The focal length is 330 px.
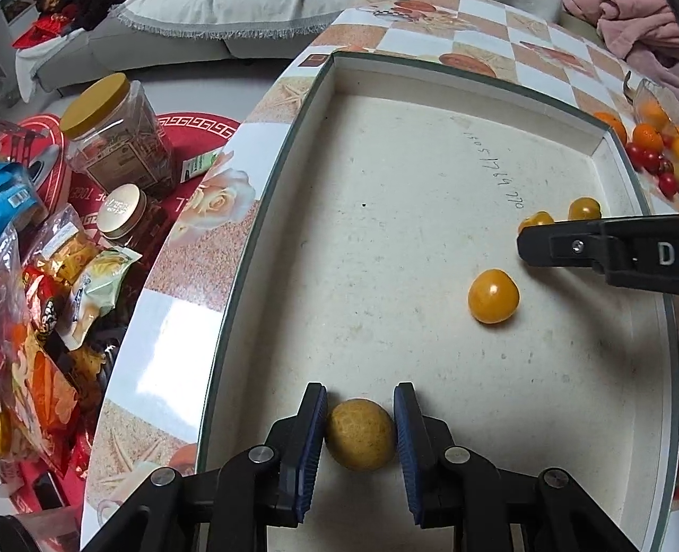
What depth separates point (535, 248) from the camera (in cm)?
12.8

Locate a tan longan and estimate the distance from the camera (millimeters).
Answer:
(360, 435), 97 millimeters

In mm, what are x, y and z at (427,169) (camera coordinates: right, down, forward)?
(49, -61, 174)

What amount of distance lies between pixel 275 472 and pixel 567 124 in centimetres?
26.6

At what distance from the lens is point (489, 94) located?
0.18 metres

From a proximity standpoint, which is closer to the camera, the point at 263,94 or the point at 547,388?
the point at 547,388

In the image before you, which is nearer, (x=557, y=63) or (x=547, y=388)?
(x=547, y=388)

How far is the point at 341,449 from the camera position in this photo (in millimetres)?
97

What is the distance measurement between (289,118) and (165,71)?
1635 mm

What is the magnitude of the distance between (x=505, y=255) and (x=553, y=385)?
69 mm

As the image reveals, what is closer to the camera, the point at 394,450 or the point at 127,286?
the point at 394,450

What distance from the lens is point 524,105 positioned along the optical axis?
0.18 metres

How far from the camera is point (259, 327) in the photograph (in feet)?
0.45

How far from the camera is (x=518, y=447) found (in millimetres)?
112

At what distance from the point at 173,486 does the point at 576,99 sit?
39.6 centimetres

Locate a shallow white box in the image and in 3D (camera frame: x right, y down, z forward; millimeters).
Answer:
(410, 169), at (39, -60, 174)

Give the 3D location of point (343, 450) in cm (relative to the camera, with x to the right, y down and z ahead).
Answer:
(0.1, 5.7, 9.7)

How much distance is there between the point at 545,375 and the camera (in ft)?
0.41

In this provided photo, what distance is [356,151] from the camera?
181 millimetres
